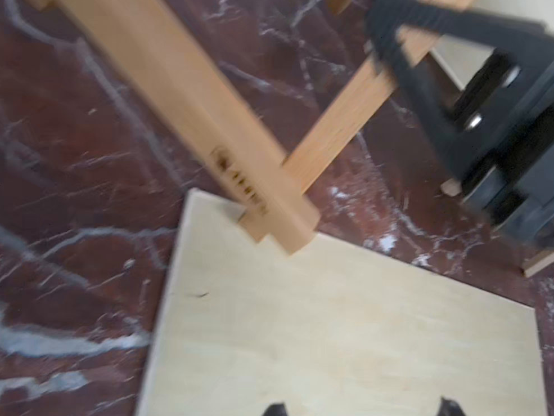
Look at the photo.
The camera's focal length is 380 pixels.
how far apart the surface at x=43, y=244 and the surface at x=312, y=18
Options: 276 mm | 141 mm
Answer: 276 mm
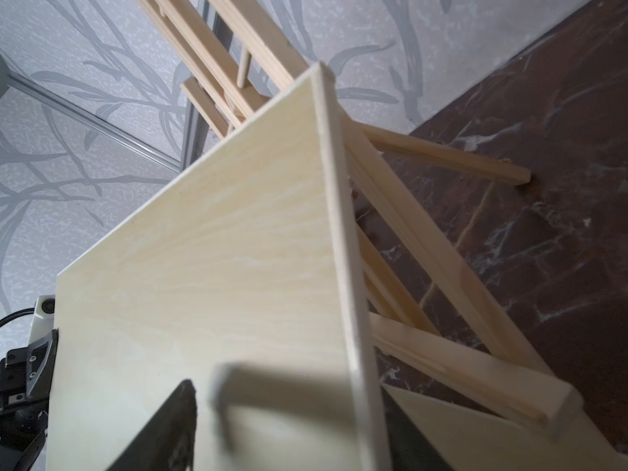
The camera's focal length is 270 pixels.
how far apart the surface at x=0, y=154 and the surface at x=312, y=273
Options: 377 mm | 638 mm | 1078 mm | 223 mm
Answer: 1078 mm
